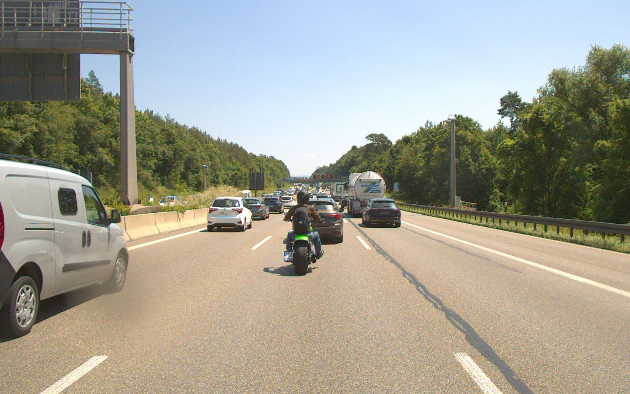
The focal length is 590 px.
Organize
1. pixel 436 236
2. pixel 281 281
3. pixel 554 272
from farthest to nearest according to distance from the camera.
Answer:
pixel 436 236 → pixel 554 272 → pixel 281 281

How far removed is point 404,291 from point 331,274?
7.62 feet

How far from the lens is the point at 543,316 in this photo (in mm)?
7659

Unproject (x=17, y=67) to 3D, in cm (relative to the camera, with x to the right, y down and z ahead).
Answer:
(-1218, -506, 2441)

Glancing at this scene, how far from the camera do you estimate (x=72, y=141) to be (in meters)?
78.9

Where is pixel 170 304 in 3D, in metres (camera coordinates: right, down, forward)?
(-2.05, 1.46, 8.45)

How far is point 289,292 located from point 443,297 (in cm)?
251

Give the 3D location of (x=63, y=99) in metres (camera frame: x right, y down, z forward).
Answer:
(-10.29, -3.81, 24.37)

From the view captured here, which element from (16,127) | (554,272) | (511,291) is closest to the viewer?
(511,291)

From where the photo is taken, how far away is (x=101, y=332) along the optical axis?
6.76 m

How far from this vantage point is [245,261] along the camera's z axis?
46.5ft

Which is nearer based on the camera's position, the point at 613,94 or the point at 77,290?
the point at 77,290

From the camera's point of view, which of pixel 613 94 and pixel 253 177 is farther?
pixel 253 177

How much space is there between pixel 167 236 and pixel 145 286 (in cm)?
1328

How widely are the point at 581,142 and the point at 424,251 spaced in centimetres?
3459

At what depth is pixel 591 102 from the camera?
43.0 metres

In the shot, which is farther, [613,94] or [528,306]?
[613,94]

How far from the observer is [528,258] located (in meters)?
15.0

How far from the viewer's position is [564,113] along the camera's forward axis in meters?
45.0

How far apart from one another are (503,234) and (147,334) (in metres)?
20.9

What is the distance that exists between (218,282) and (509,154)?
4741 centimetres

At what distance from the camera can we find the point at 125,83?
23.2 m

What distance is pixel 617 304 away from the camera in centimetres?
843
